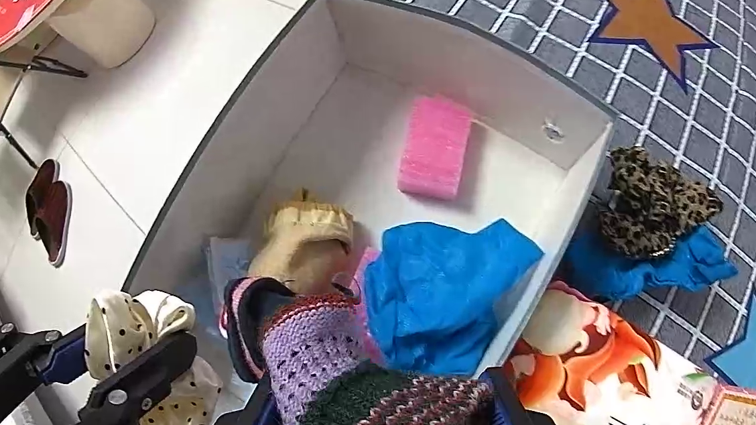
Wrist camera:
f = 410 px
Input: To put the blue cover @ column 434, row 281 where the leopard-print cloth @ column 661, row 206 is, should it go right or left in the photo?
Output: right
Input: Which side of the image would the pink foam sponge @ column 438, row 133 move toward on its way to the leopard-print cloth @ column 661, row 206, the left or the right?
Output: right
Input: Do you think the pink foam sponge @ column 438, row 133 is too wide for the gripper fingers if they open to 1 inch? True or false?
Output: true
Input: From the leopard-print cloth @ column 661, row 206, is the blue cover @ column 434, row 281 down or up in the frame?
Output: down
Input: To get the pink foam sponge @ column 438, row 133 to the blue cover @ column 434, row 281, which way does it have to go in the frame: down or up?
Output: down
